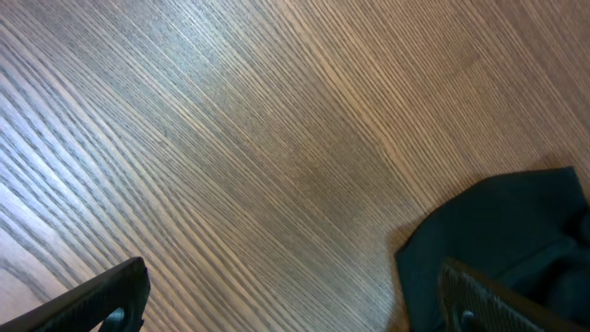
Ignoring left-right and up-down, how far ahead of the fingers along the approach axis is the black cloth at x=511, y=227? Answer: 0.112 meters.
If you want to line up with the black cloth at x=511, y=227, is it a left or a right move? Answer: Right.
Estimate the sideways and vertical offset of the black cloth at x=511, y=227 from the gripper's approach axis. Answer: Right: 0.165 meters, down: 0.068 meters.
